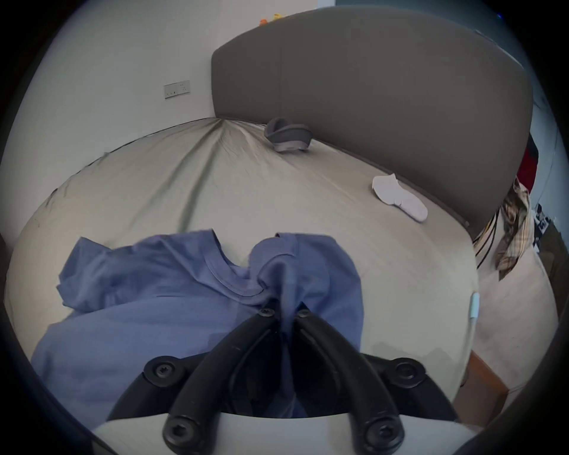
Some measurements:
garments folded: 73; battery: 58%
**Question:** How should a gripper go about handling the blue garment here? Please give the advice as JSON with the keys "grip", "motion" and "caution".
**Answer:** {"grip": "pinch a fold of the fabric gently", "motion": "lift slowly, then lay it flat and smooth it out", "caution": "avoid catching the sheet underneath or pulling hard on the collar"}

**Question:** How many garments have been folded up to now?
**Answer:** So far, 73 garments have been folded.

**Question:** the depth at point (184,167) in inches? Round it. Use a full sentence.
**Answer:** The z-distance from the camera to point (184,167) is 13 inches.

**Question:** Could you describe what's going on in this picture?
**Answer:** A black two-fingered gripper is closed on a blue garment spread over a pale, padded surface that looks like a bed. A rolled grey item and a white sock-like item lie near a tall grey headboard, and some fabric hangs off to the right.

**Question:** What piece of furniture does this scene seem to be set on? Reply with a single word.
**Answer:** Bed

**Question:** Which is further into the scene, the white sock located at (398,200) or point (362,139)? Use a full sentence.
**Answer:** Of the white sock located at (398,200) and point (362,139), the more distant from the viewpoint is point (362,139).

**Question:** Answer this for the image: point (285,155) closer to the camera than the shirt located at (147,307)? Return a boolean.
**Answer:** false

